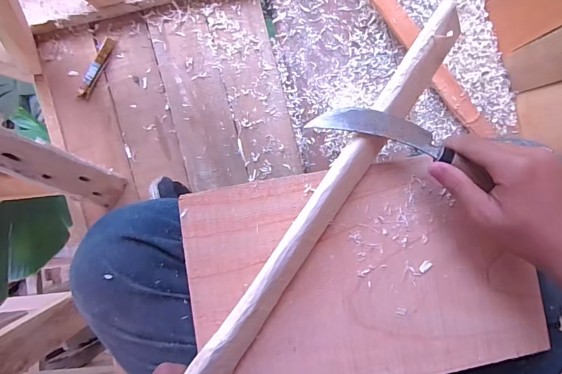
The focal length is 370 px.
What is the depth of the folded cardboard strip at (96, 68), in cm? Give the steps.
Edge pixels: (112, 39), (79, 98)
Real span ≈ 10.5 cm
Span in pixels = √((112 − 79)² + (98 − 39)²) = 68 px
Distance = focal length × real span / span in pixels = 370 × 10.5 / 68 = 57.1 cm
